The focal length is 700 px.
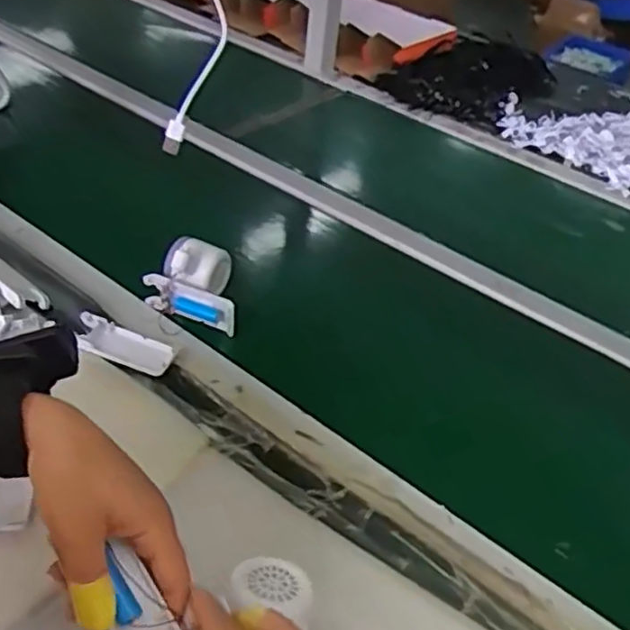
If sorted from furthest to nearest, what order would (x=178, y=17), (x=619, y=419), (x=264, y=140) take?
(x=178, y=17) → (x=264, y=140) → (x=619, y=419)

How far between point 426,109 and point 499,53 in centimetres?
26.8

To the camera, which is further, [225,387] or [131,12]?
[131,12]

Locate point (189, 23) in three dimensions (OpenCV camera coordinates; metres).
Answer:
(-0.271, -0.628, 1.533)

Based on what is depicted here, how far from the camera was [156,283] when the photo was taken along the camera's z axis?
28.42 inches

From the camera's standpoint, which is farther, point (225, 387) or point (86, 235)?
point (86, 235)

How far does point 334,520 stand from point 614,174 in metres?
0.754

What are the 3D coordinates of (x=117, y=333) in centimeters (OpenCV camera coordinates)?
(-19.4, 1.9, 68.4)

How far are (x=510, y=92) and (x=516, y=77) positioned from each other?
0.078 m

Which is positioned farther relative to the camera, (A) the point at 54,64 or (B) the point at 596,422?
(A) the point at 54,64

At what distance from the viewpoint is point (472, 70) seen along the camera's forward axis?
4.332 ft

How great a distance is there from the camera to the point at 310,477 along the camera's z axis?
0.592m

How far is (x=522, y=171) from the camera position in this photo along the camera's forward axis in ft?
3.492

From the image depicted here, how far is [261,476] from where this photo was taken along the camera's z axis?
58.3cm

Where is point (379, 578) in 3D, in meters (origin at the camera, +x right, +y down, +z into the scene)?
(0.049, 0.198, 0.517)

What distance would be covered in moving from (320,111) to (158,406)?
735mm

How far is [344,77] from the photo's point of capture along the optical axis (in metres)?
1.241

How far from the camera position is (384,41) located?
1279 mm

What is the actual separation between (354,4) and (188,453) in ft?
3.809

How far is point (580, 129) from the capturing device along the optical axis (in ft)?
3.618

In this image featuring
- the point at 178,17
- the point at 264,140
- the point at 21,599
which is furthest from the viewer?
the point at 178,17

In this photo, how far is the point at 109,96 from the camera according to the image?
1.129 meters

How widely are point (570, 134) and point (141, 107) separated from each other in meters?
0.680
